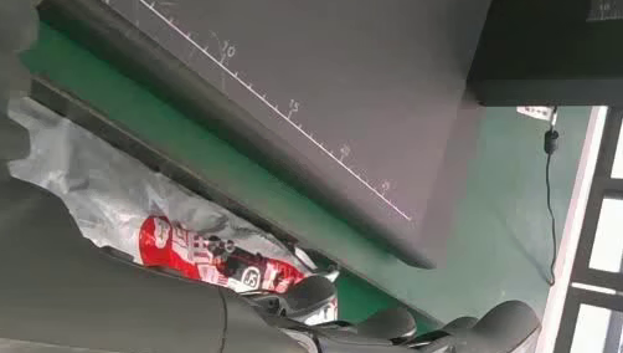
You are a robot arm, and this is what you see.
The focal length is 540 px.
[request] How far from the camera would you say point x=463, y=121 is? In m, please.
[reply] 0.447 m
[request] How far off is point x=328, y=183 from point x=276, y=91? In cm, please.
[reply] 7.0 cm
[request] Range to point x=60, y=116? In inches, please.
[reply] 10.7 in
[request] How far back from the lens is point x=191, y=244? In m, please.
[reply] 0.315 m
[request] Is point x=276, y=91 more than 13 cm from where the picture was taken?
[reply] yep
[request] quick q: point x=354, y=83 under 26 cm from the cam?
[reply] nope
